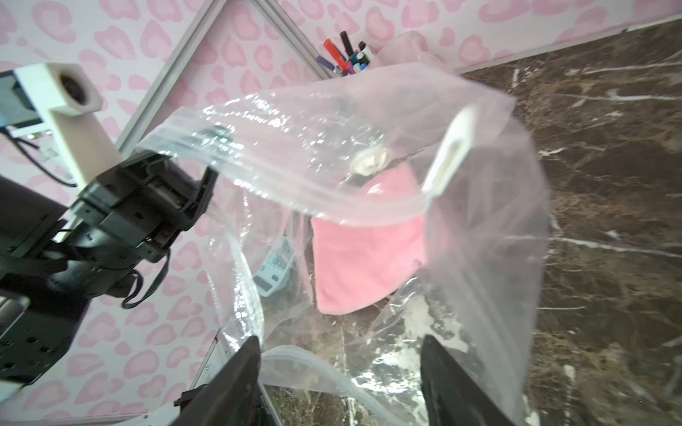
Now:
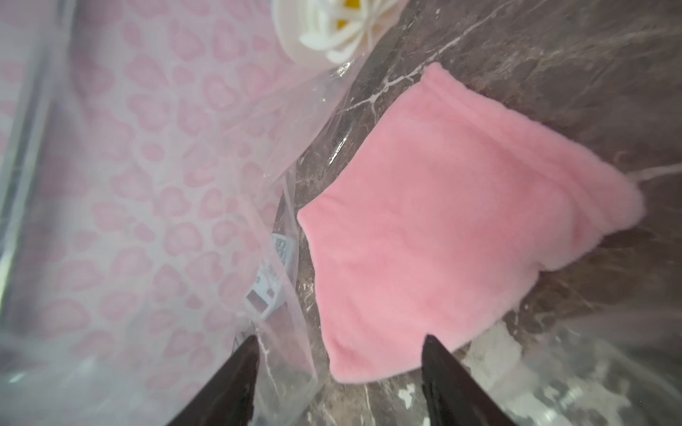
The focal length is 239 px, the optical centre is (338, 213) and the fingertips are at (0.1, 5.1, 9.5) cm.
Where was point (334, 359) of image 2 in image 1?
[320, 299]
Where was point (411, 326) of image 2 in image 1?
[364, 285]
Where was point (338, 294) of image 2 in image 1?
[329, 267]
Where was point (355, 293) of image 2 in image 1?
[339, 267]
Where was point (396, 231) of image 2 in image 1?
[367, 239]
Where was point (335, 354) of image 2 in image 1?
[321, 297]
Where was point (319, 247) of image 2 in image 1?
[322, 241]
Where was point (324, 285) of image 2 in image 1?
[322, 262]
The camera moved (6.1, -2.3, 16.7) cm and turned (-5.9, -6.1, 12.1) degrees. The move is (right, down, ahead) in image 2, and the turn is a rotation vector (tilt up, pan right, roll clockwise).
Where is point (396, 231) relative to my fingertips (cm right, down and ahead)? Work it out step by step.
Match in image 1: (367, 239)
Lens distortion: small, but non-square pixels can throw off triangulation
Depth ≈ 21.9 cm
Right of the camera ≈ 5.3 cm
Down from the camera ≈ 1.5 cm
From the fingertips = (right, down, depth) − fingertips = (5.3, 1.5, 21.9) − (0.1, 5.1, 9.5) = (5.2, -3.6, 12.4) cm
Between the fingers? no
